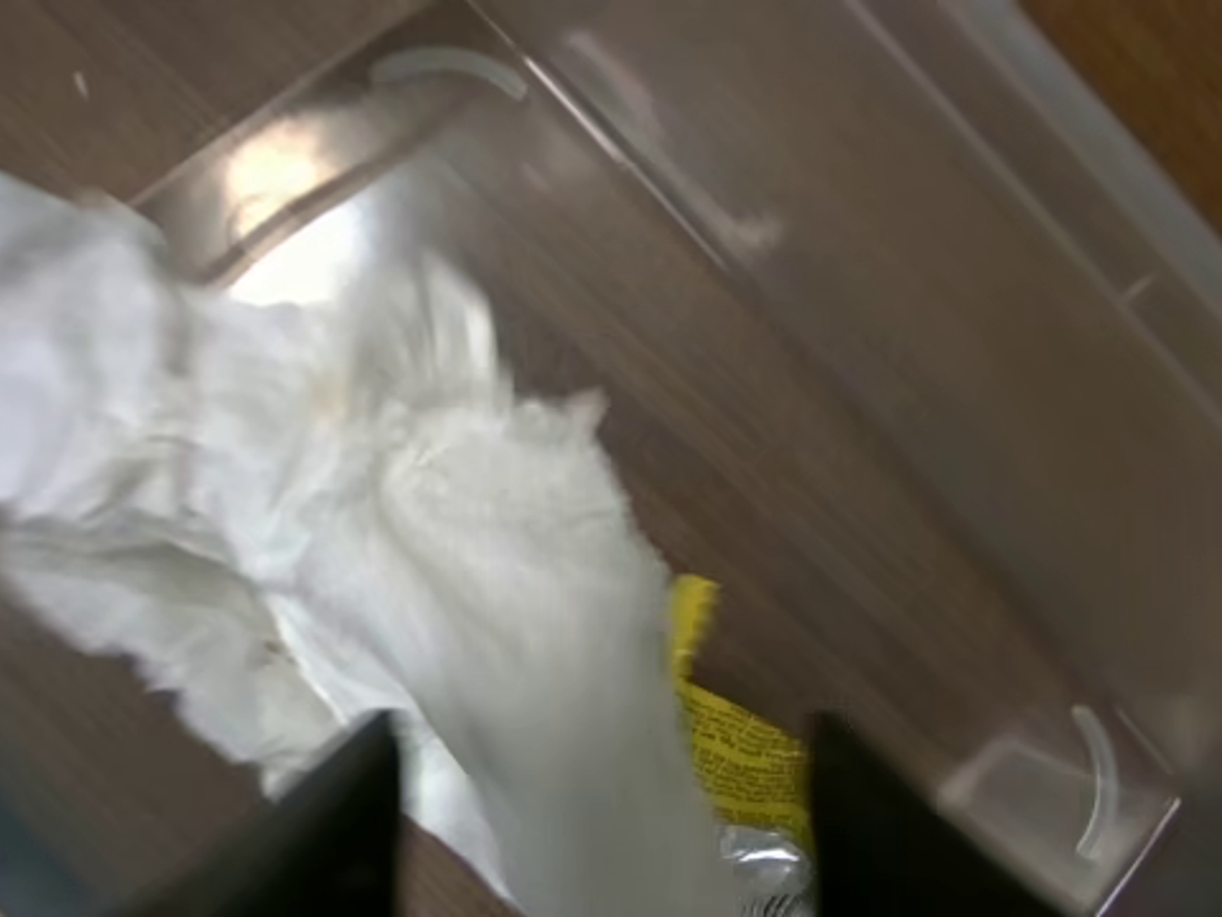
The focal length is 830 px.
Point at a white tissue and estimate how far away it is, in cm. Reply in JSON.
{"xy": [314, 523], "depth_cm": 17.1}
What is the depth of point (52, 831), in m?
0.175
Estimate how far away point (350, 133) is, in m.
0.204
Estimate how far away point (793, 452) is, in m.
0.213
